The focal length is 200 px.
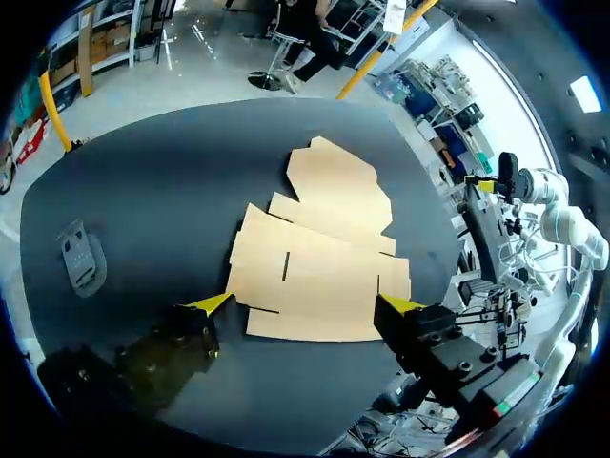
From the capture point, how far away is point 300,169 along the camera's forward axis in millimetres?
363

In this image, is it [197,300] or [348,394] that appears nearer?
[197,300]

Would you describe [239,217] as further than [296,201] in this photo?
No

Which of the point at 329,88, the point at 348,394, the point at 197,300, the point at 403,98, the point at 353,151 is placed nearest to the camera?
the point at 197,300

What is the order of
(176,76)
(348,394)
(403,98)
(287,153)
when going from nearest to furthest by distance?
(348,394)
(287,153)
(176,76)
(403,98)

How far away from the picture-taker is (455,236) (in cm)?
63.1

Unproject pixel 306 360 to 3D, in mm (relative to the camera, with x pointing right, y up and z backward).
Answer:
(0, -200, -248)

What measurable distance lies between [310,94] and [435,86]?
3.197 meters

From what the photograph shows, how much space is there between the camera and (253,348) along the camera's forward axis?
8.81 inches

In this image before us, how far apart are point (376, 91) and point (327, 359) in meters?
3.927

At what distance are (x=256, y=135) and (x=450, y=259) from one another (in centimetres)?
68.1

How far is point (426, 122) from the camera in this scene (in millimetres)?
2981

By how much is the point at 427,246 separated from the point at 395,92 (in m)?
3.515

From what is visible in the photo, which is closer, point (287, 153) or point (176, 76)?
point (287, 153)

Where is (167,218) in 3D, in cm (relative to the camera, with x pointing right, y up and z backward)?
(-19.2, 0.7, -23.0)

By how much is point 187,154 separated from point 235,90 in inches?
64.14

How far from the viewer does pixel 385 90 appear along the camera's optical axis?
2819 mm

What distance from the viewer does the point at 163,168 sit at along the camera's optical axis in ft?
0.805

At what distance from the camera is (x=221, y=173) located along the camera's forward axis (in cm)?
29.1

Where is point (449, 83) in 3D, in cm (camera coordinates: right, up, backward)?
(309.2, 305.0, -270.9)

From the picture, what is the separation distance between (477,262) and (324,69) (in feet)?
11.209

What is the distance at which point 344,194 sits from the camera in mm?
394

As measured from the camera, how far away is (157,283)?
0.644 feet
